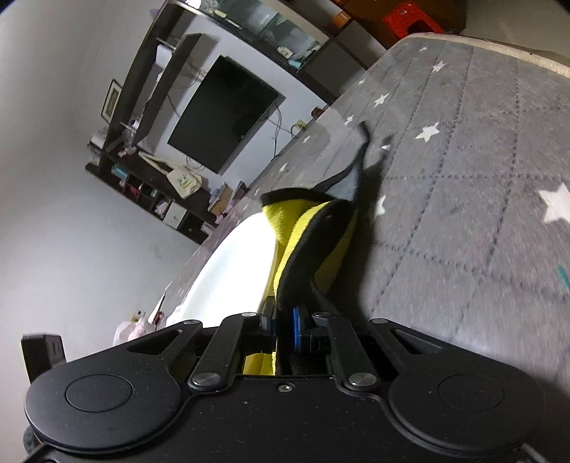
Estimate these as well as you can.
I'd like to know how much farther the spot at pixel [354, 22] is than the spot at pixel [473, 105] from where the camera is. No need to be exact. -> 125 centimeters
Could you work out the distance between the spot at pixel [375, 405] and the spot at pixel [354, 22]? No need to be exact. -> 209 centimeters
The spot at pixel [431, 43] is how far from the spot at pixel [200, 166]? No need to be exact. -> 247 centimeters
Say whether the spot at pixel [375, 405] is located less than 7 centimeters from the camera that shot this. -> yes
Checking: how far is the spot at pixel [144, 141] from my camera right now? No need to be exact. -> 226 centimeters
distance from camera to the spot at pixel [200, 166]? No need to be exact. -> 243 centimeters
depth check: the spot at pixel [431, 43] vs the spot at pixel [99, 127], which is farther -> the spot at pixel [99, 127]
